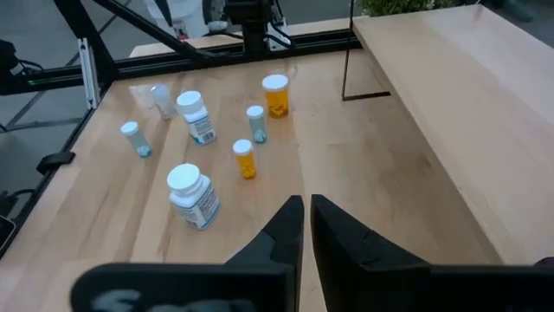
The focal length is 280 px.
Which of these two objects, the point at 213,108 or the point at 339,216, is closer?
the point at 339,216

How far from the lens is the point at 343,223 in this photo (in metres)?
0.079

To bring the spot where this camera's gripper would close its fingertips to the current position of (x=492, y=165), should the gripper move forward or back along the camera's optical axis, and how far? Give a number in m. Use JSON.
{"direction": "forward", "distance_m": 0.111}

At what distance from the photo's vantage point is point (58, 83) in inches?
26.71

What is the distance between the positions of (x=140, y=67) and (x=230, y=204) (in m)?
0.486

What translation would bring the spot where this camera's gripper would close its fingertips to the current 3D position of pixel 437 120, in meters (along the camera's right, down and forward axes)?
(0.139, -0.053, 0.153)

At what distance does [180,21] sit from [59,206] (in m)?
2.083

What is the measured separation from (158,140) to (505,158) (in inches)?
19.52

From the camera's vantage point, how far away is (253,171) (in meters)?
0.421

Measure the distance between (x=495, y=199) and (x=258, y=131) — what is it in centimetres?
33.1

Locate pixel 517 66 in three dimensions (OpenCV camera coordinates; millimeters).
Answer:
(263, -101, 305)

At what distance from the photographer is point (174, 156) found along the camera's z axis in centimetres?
47.9

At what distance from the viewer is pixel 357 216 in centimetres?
36.5

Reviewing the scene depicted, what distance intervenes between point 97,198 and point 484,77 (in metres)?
0.541

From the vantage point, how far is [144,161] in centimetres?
47.8

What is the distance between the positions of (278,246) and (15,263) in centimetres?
47.7

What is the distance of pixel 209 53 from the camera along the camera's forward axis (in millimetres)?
668

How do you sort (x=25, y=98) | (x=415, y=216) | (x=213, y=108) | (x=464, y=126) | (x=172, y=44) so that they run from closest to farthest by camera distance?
(x=464, y=126)
(x=415, y=216)
(x=213, y=108)
(x=172, y=44)
(x=25, y=98)

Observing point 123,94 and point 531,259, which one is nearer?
point 531,259

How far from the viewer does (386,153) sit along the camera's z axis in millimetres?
432

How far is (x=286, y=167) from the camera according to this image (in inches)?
17.14

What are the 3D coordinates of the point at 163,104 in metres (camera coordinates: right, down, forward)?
(-0.219, -0.101, 0.532)

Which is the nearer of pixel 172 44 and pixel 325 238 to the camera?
pixel 325 238

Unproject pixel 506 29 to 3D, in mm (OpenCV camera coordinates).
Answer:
(297, -166, 361)

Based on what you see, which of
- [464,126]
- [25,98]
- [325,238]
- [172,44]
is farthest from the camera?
[25,98]

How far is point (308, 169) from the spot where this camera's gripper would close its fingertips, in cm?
32.1

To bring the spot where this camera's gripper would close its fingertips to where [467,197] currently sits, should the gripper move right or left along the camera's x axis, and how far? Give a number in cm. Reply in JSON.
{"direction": "right", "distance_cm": 12.8}
